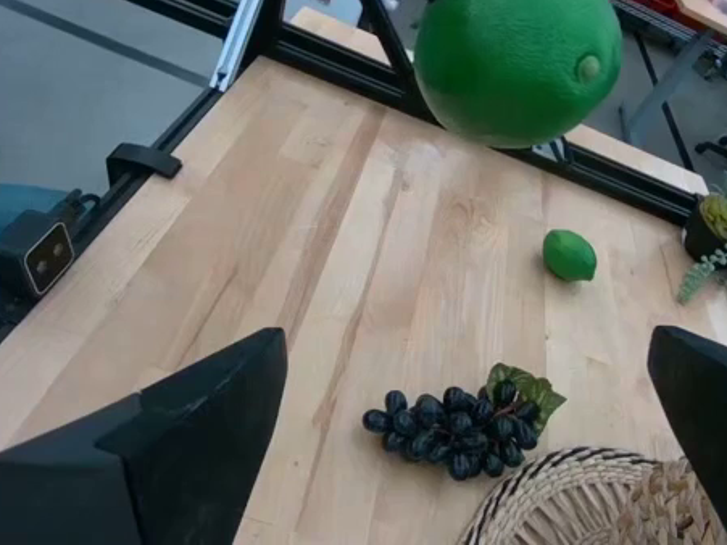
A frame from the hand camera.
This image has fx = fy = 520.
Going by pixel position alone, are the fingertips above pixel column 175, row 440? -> yes
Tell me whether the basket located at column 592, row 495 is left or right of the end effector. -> right
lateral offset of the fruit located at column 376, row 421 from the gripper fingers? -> 4.0 centimetres to the left
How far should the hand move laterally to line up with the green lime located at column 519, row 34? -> 1.9 centimetres to the right
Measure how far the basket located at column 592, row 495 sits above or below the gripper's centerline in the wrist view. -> 27.5 centimetres down
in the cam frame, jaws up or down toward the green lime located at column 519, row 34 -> up
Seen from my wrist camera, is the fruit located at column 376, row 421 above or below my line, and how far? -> 19.0 centimetres down
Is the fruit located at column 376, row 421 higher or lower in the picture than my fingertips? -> lower
